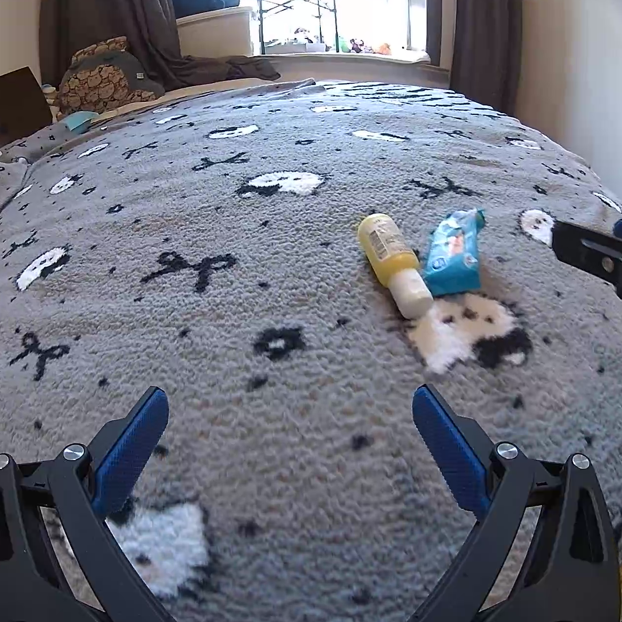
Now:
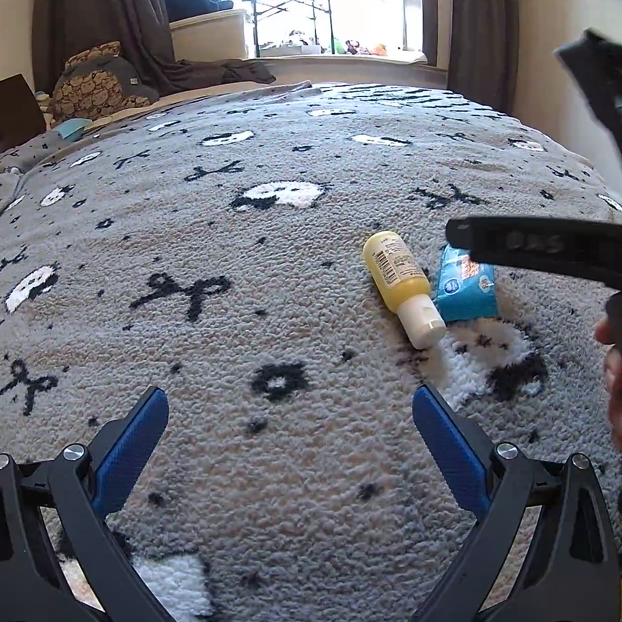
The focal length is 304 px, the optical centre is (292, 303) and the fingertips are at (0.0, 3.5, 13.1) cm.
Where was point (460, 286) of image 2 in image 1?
[446, 263]
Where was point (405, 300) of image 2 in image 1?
[395, 273]
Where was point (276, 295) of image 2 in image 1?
[277, 270]
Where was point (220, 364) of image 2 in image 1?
[225, 328]
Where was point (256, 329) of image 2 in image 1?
[258, 298]
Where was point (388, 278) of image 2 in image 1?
[380, 254]
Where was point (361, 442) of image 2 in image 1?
[353, 396]
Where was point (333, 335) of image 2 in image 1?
[329, 304]
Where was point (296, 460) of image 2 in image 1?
[293, 412]
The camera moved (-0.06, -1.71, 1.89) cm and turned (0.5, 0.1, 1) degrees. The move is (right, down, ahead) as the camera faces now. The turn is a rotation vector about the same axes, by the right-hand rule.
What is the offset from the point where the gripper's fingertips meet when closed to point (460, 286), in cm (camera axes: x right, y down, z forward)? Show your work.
In image 1: (446, 263)
Lens distortion: too large to triangulate
Depth ≈ 17.1 cm
Right of the camera ≈ 10.6 cm
Down from the camera ≈ -1.0 cm
Offset = (right, down, depth) - fingertips = (10.6, -1.0, 17.1) - (0.0, 3.5, 13.1) = (10.6, -4.5, 4.0) cm
Between the fingers? no
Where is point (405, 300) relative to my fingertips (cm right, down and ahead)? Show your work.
In image 1: (395, 273)
Lens distortion: small
Corrected for the turn = (395, 273) rotated by (-0.5, -0.1, -1) degrees = (394, 274)
Disparity in y = 274 - 300 = -26 px
Pixels from centre = 274 - 303 = -29 px
Depth = (focal length · move down - pixels from centre · move ahead) / disparity = (304 · (-1.71) - (-29) · 1.89) / (-26) = (-519.84 - (-54.81)) / (-26) = -465.03 / (-26) = 17.9 cm
Right of the camera ≈ 7.0 cm
Down from the camera ≈ -0.1 cm
Offset = (right, down, depth) - fingertips = (7.0, -0.1, 17.9) - (0.0, 3.5, 13.1) = (7.0, -3.6, 4.8) cm
Between the fingers? no
